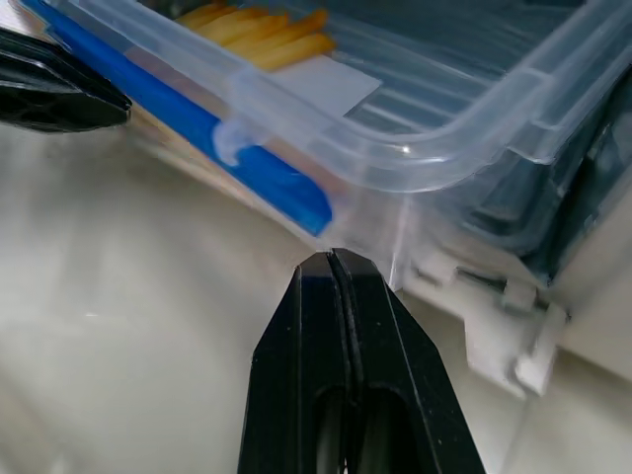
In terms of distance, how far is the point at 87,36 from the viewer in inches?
5.85

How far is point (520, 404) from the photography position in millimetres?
127

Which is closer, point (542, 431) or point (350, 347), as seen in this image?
point (350, 347)

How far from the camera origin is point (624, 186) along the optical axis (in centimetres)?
8.9

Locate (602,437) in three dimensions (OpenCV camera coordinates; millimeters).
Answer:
(92, 64, 121)

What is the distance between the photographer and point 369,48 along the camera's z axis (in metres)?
0.221

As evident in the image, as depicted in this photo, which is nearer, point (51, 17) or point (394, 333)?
point (394, 333)

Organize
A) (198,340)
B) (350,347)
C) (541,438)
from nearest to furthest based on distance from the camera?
(350,347) < (541,438) < (198,340)

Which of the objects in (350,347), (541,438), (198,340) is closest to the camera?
(350,347)

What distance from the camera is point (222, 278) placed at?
17.4cm

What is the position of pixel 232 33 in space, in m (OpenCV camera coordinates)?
(-0.040, -0.106, 0.202)

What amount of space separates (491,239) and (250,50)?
14.8 centimetres

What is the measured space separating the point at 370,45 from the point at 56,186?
0.655 ft

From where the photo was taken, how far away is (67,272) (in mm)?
183

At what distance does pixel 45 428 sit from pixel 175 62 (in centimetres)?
13.1

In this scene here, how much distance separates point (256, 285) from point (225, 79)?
0.095 meters

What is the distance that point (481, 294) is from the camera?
5.48 inches

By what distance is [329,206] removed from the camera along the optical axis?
3.87 inches

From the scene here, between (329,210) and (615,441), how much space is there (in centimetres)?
11.7

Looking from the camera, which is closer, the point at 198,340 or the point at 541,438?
the point at 541,438

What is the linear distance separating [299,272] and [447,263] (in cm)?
8.1

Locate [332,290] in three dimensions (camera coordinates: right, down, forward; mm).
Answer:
(4, 10, 73)

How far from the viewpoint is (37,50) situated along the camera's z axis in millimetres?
145
